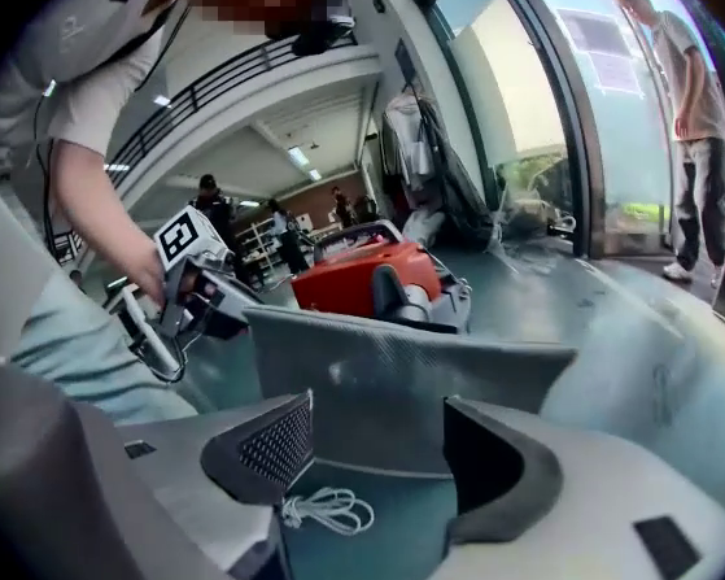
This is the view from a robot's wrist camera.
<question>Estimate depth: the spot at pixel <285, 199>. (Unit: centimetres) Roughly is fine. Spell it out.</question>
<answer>Four hundred ninety-six centimetres</answer>
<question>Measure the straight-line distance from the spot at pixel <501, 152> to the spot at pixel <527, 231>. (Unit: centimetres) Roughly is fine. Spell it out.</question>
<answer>Eighty centimetres</answer>
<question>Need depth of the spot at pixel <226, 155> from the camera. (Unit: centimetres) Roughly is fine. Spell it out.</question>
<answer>Two hundred eighty-one centimetres</answer>
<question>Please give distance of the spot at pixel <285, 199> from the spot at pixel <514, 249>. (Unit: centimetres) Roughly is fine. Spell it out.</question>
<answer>Five hundred forty-four centimetres</answer>
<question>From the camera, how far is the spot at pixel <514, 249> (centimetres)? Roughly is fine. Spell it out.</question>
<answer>One hundred five centimetres</answer>
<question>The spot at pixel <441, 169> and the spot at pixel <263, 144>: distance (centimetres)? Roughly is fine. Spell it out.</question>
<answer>Three hundred sixty centimetres</answer>
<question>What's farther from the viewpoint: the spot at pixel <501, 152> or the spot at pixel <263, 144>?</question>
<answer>The spot at pixel <263, 144></answer>
